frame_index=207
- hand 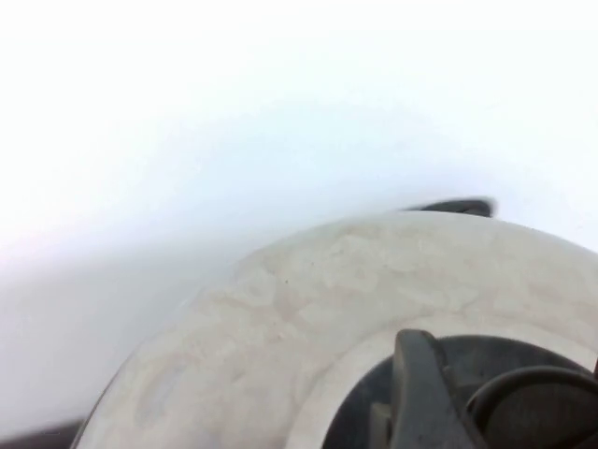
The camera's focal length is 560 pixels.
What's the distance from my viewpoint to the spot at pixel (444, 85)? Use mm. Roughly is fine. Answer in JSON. {"result_mm": 384}
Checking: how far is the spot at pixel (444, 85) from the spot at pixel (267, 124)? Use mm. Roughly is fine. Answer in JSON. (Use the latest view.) {"result_mm": 123}
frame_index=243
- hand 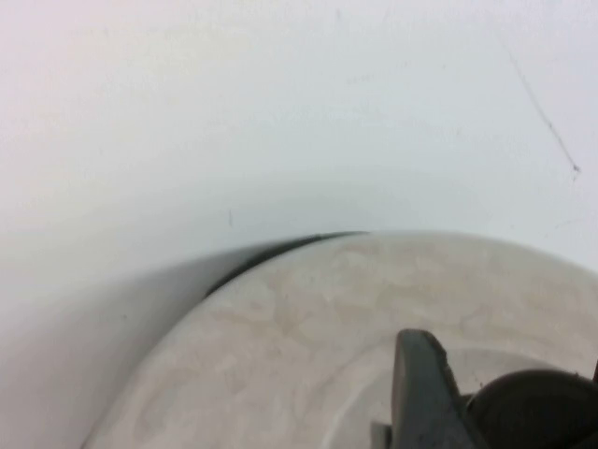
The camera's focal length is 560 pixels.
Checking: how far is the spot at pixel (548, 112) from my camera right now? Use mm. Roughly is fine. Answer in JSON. {"result_mm": 253}
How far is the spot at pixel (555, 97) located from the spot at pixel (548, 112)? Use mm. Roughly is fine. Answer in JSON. {"result_mm": 7}
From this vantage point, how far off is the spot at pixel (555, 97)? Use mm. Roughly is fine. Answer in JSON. {"result_mm": 253}
